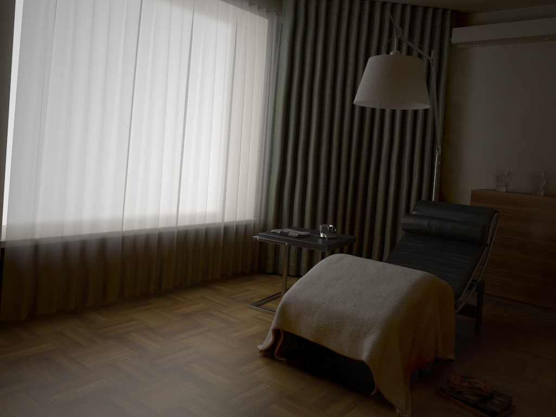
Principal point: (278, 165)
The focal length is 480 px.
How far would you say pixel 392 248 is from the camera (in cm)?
437

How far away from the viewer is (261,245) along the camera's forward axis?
168 inches

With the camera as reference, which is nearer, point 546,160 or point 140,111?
point 140,111

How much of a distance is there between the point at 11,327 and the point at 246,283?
68.2 inches

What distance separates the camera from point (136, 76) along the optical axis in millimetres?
3168

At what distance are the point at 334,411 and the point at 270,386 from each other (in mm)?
325

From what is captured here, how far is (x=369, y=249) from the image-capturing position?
4.43 metres

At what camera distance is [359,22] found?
426cm

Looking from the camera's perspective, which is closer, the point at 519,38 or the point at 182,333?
the point at 182,333

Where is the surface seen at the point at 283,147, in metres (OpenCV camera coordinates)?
(0.05, -0.15, 4.19)

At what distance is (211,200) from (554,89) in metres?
2.94

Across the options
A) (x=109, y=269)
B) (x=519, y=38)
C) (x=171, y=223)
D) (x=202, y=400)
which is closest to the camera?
(x=202, y=400)

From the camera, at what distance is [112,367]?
2.27 m

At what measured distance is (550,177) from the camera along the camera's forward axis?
155 inches

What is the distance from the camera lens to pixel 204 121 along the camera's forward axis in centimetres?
364

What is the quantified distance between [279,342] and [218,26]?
2.36 meters

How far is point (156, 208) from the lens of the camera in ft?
10.9

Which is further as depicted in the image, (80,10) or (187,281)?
(187,281)

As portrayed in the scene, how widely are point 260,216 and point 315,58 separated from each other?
1460 mm

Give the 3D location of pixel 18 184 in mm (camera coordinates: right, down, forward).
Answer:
(-1425, 107, 2631)

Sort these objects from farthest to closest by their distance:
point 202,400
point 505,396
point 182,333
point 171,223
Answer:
point 171,223
point 182,333
point 505,396
point 202,400

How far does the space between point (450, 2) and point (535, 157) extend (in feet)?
4.90

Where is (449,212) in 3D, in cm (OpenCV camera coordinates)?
(123, 34, 344)
